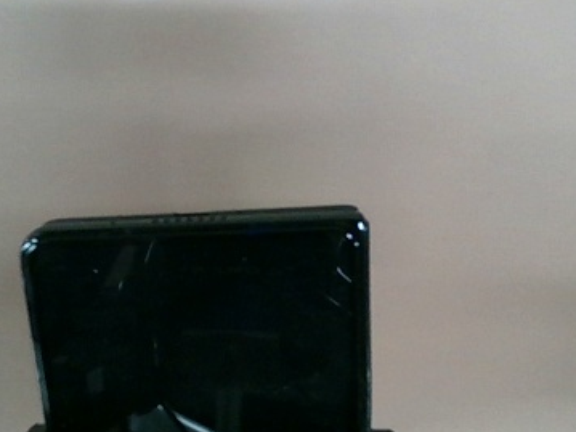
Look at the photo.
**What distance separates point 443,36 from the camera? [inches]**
around 11.7 inches

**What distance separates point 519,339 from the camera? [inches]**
around 14.9 inches

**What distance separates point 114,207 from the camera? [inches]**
around 12.0 inches

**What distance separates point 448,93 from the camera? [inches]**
around 12.2 inches

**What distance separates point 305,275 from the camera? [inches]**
around 5.0 inches

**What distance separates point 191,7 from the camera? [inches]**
around 10.8 inches

